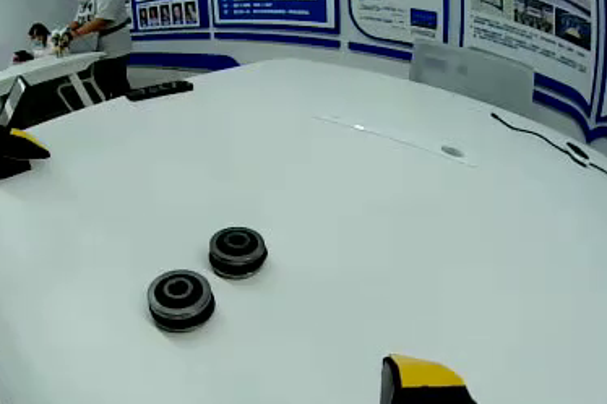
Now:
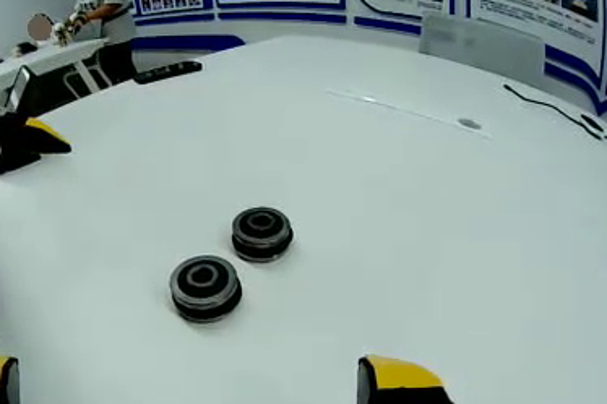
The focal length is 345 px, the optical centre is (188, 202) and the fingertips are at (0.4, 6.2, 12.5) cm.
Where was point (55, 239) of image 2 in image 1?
[40, 247]
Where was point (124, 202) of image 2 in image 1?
[108, 216]
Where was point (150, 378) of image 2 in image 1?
[124, 383]
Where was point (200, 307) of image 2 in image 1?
[174, 317]
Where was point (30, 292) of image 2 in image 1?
[13, 297]
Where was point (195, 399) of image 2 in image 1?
out of view
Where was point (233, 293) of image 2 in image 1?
[207, 305]
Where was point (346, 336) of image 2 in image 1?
[325, 348]
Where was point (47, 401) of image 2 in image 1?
[26, 402]
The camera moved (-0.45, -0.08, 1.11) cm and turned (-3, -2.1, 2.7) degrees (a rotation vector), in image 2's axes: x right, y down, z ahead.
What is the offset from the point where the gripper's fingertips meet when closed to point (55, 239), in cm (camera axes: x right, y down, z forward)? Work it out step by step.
Match in image 1: (40, 247)
Lens distortion: small
Corrected for the turn = (40, 247) rotated by (3, 2.1, -2.7) degrees = (57, 235)
Disparity in y = 235 - 239 = -4 px, too small to triangulate
Estimated depth ≈ 29.1 cm
Right of the camera ≈ -11.8 cm
Down from the camera ≈ 3.3 cm
Offset = (right, down, depth) - fingertips = (-11.8, 3.3, 29.1) - (0.4, 6.2, 12.5) = (-12.2, -2.9, 16.6) cm
Would closing now pinch that exact spot? no
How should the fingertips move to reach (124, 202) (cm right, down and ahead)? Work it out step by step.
Match in image 1: (108, 216)
Lens distortion: small
Corrected for the turn = (108, 216) rotated by (3, 2.1, -2.7) degrees = (122, 201)
Disparity in x = 122 - 124 = -2 px, too small to triangulate
Estimated depth ≈ 32.7 cm
Right of the camera = (x - centre x) · depth / focal length = (124 - 188) · 32.7 / 345 = -6.1 cm
Down from the camera = (y - centre y) · depth / focal length = (202 - 202) · 32.7 / 345 = 0.0 cm
Offset = (right, down, depth) - fingertips = (-6.1, 0.0, 32.7) - (0.4, 6.2, 12.5) = (-6.5, -6.2, 20.2) cm
Would closing now pinch that exact spot? no
